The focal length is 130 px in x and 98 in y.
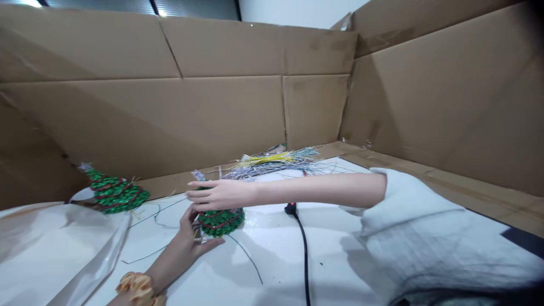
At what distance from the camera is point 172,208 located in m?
0.381

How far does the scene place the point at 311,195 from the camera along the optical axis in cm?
19.5

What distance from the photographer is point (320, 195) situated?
19.3cm

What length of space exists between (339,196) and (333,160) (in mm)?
427

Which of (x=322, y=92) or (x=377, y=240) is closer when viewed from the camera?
(x=377, y=240)

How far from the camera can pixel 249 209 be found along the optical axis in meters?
0.354

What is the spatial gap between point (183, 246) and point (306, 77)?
0.762 metres

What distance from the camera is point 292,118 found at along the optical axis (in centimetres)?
62.9

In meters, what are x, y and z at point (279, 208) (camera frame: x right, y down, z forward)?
(0.023, 0.187, 0.341)

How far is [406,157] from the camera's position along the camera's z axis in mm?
528

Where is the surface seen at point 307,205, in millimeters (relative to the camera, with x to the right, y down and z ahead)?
(98, 183, 354)

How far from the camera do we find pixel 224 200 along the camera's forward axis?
21.3 cm

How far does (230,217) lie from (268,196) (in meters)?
0.153

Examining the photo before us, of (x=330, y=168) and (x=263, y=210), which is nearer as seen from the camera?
(x=263, y=210)

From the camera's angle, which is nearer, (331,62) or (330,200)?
(330,200)

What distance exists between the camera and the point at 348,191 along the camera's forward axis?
0.186 m

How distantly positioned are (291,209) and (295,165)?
25.4 cm

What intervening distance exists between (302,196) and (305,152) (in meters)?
0.487

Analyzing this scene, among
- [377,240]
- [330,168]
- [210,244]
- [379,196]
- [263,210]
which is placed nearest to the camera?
[377,240]

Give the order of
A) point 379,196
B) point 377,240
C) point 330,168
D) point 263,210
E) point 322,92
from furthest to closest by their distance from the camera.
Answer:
point 322,92, point 330,168, point 263,210, point 379,196, point 377,240

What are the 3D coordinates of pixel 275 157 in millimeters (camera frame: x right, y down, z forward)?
(24, 24, 592)

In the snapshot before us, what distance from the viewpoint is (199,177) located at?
0.246 metres

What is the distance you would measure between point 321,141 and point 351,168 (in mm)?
310
